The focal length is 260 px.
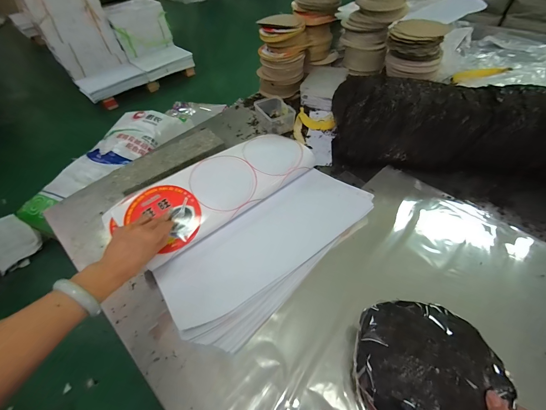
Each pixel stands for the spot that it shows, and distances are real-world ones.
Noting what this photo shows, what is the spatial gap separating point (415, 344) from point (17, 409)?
1295 millimetres

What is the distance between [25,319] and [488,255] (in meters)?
0.729

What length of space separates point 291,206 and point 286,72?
48.6cm

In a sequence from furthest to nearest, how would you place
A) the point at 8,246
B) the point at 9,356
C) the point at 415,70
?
the point at 8,246
the point at 415,70
the point at 9,356

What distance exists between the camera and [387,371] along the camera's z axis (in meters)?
0.323

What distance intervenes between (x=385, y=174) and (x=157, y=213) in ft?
1.798

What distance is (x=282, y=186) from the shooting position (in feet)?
2.028

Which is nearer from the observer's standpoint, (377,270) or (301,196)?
(377,270)

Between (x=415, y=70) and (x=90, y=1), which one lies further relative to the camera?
(x=90, y=1)

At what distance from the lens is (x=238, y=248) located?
1.732 ft

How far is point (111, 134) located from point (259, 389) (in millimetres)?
1449

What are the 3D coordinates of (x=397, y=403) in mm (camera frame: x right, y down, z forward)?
(149, 237, 305)

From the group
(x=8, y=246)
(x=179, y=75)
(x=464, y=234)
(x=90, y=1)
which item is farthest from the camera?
(x=179, y=75)

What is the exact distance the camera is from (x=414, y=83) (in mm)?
580

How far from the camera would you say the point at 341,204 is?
57.4 centimetres

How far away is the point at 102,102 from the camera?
1.983 m

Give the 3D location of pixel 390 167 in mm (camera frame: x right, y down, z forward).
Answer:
(307, -98, 667)

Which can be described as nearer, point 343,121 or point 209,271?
point 209,271

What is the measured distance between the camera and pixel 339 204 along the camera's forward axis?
0.576m

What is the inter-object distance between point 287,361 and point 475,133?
0.600 m

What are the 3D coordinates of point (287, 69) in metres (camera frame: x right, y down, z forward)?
(0.046, -0.430, 0.814)

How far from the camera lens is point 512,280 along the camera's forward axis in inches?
18.45

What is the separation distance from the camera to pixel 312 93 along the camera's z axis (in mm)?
869
